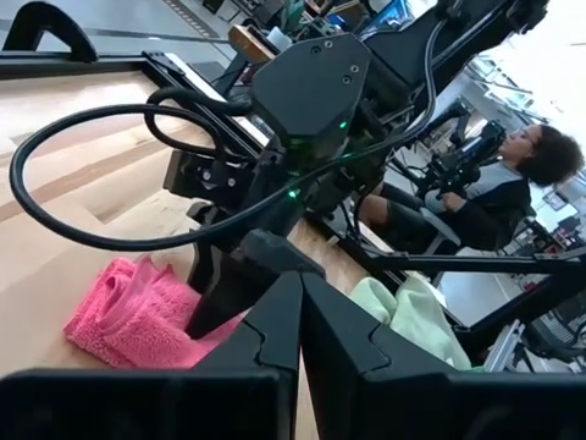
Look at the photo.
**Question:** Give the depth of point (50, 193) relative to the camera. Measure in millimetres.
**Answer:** 311

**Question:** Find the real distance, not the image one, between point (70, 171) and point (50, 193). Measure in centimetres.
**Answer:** 3.8

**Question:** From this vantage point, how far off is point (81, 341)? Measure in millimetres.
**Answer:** 243

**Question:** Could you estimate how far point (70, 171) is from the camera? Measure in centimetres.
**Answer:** 34.3

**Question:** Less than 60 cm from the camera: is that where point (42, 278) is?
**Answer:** yes

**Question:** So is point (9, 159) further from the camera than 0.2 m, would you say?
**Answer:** yes

